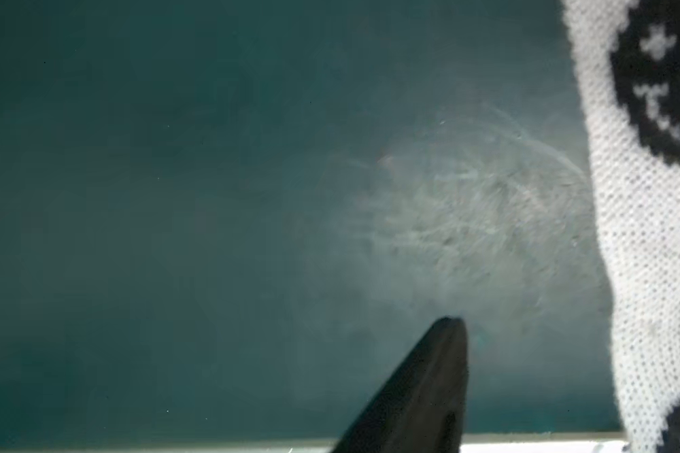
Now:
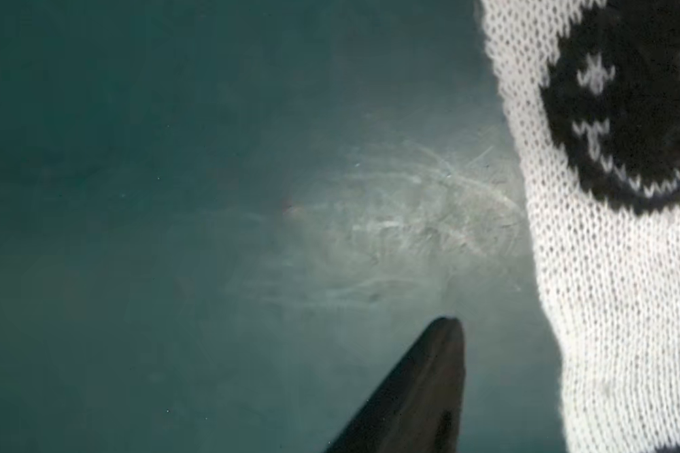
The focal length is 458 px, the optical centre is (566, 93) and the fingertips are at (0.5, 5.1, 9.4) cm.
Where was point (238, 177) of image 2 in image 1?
[342, 129]
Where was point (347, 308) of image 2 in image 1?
[425, 248]
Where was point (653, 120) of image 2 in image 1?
out of view
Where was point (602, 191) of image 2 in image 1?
[657, 147]
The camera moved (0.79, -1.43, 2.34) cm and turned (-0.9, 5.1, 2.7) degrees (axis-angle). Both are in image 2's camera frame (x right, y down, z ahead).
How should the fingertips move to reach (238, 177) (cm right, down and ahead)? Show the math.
Match in image 1: (342, 129)
Lens distortion: small
Corrected for the turn = (342, 129) rotated by (0.9, -5.1, -2.7) degrees = (291, 135)
Shift in x = 291 - 238 = 53 px
Pixels from centre = 291 - 566 = -275 px
Depth = (focal length * move right - pixels from centre * move ahead) / shift = (458 * 0.79 - (-275) * 2.34) / 53 = (361.82 - (-643.5)) / 53 = 1005.32 / 53 = 19.0 cm
Right of the camera: about -13.6 cm
Down from the camera: about 3.3 cm
Offset = (right, down, depth) - fingertips = (-13.6, 3.3, 19.0) - (0.5, 5.1, 9.4) = (-14.1, -1.8, 9.6) cm
Between the fingers? no
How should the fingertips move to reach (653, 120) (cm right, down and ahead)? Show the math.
Match in image 1: out of view, so can't triangulate
Depth by eye: about 13.7 cm
Right of the camera = (x - centre x) * depth / focal length = (653 - 566) * 13.7 / 458 = 2.6 cm
Down from the camera = (y - centre y) * depth / focal length = (120 - 93) * 13.7 / 458 = 0.8 cm
Offset = (right, down, depth) - fingertips = (2.6, 0.8, 13.7) - (0.5, 5.1, 9.4) = (2.1, -4.3, 4.3) cm
Between the fingers? no
